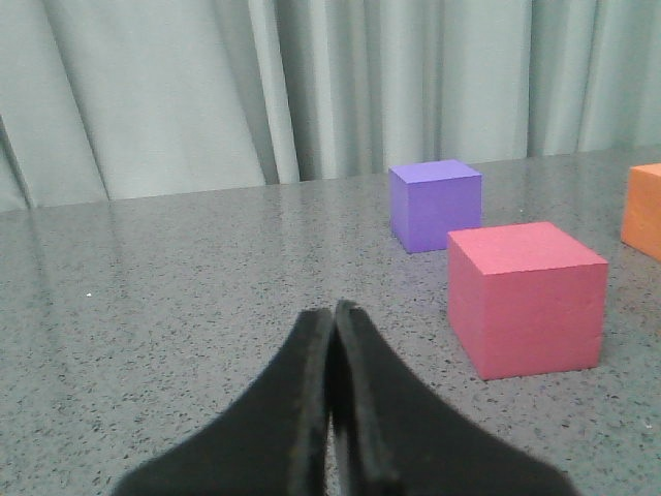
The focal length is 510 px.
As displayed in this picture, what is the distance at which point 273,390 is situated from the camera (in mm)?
81

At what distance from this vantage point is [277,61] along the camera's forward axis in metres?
0.611

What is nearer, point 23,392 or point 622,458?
point 622,458

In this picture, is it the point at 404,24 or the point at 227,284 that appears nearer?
the point at 227,284

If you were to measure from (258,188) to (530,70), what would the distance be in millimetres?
379

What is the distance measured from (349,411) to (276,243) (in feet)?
1.235

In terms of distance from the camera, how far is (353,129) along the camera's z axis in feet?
2.202

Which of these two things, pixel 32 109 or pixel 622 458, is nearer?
pixel 622 458

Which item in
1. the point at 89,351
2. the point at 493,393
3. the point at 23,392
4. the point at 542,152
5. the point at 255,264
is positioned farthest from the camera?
the point at 542,152

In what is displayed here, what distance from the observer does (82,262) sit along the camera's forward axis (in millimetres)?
450

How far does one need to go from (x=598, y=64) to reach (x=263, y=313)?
559mm

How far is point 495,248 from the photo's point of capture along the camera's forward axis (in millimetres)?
262

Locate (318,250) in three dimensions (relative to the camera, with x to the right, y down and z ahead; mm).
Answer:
(-11, 22, 433)

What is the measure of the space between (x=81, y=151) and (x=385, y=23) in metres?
0.398

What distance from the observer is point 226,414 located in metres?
0.073

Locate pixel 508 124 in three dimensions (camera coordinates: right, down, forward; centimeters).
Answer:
(23.1, -13.1, 66.3)

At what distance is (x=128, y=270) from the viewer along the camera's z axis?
426 mm

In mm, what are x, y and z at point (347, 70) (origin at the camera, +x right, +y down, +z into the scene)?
(20, -194, 638)

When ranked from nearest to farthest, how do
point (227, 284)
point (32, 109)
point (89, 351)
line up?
point (89, 351) < point (227, 284) < point (32, 109)

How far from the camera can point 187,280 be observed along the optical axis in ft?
1.300

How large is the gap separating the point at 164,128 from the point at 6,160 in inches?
7.53

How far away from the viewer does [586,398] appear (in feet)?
0.779

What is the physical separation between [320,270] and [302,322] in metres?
0.286
